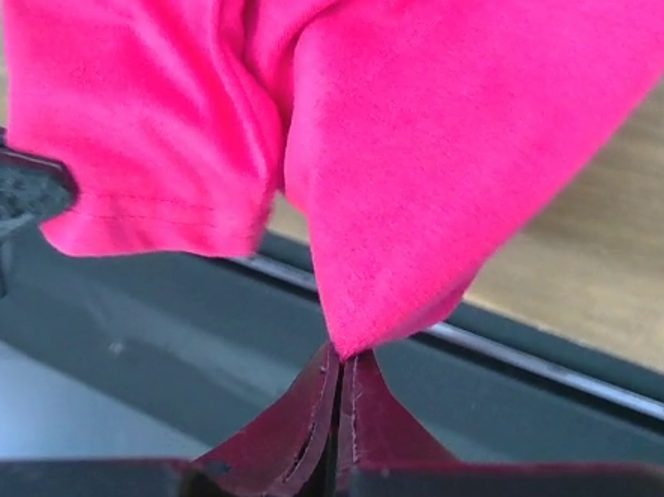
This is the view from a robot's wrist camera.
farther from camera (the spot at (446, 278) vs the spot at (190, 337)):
The spot at (190, 337).
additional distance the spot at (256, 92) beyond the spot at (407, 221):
2.9 cm.
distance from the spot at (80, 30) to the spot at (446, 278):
12.1 cm.
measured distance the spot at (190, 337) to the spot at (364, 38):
19.8 cm.
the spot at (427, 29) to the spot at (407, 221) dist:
5.1 cm.
